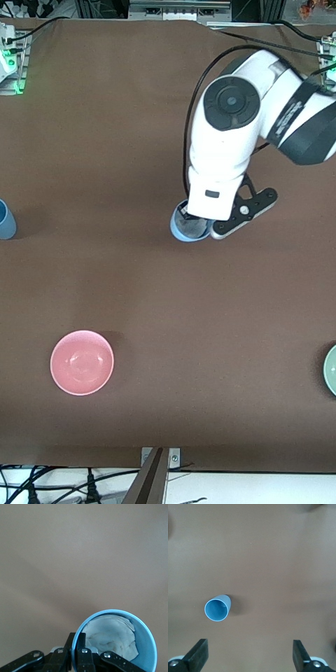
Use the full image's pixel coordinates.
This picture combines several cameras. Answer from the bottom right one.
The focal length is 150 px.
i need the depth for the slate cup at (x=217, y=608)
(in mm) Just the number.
555
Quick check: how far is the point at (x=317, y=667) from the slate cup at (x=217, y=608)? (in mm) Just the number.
492
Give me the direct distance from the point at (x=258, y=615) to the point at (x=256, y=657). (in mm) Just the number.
197
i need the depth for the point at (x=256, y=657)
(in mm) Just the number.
624
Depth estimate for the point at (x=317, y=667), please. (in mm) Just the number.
96
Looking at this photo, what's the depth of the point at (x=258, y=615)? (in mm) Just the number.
585
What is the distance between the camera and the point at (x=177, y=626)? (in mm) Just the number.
616
